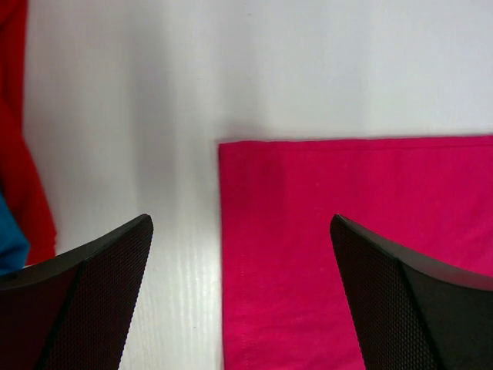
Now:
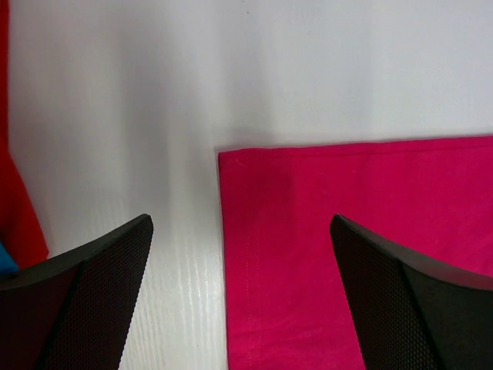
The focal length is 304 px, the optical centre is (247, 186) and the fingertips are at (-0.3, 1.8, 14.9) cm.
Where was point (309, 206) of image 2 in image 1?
[303, 198]
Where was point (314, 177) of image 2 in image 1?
[308, 171]
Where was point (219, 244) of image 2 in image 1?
[217, 232]
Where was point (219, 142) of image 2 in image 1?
[218, 135]
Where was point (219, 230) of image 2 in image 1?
[217, 218]
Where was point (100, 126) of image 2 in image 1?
[106, 119]
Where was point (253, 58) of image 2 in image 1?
[251, 57]
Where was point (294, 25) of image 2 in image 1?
[291, 26]
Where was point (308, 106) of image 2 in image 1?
[303, 103]
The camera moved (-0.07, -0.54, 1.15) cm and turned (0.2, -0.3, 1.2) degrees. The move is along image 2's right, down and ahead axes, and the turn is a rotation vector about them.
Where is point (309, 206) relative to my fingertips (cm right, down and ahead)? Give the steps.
In image 1: (303, 198)
Lens distortion: small
With the camera's turn undone = (303, 198) rotated by (-0.2, 0.3, -1.2) degrees = (305, 198)
Shift in y = 198 - 206 = -8 px, too small to triangulate
Depth by eye ≈ 20.0 cm
Right of the camera = (x - centre x) * depth / focal length = (309 - 247) * 20.0 / 304 = 4.1 cm
Down from the camera = (y - centre y) * depth / focal length = (206 - 186) * 20.0 / 304 = 1.3 cm
From the fingertips = (right, down, depth) - fingertips = (4.1, 1.3, 20.0) - (-0.3, 1.8, 14.9) = (4.4, -0.5, 5.1) cm
If I closed now, would that point be between the fingertips? no
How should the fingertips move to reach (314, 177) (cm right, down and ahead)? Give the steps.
In image 1: (308, 171)
Lens distortion: small
With the camera's turn undone = (308, 171) rotated by (-0.2, 0.3, -1.2) degrees = (309, 171)
Shift in y = 171 - 177 = -6 px, too small to triangulate
Depth by eye ≈ 19.8 cm
Right of the camera = (x - centre x) * depth / focal length = (314 - 247) * 19.8 / 304 = 4.4 cm
Down from the camera = (y - centre y) * depth / focal length = (177 - 186) * 19.8 / 304 = -0.6 cm
From the fingertips = (right, down, depth) - fingertips = (4.4, -0.6, 19.8) - (-0.3, 1.8, 14.9) = (4.7, -2.4, 4.9) cm
If I closed now, would that point be between the fingertips? no
